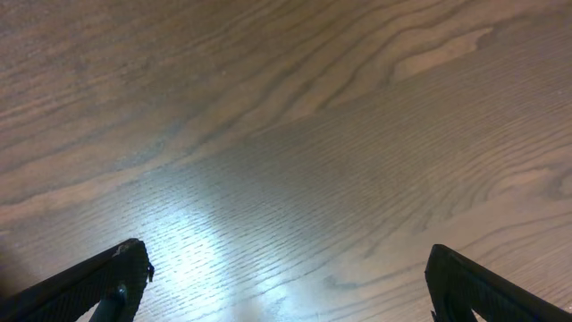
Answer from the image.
the point at (21, 259) camera depth = 0.246 metres.
the point at (123, 87) camera range = 0.231 metres.
farther of the point at (267, 46) and the point at (461, 212) = The point at (461, 212).
depth to the point at (315, 269) = 0.318 metres.
range to the point at (354, 309) = 0.344 metres.
depth at the point at (442, 127) = 0.309 metres.
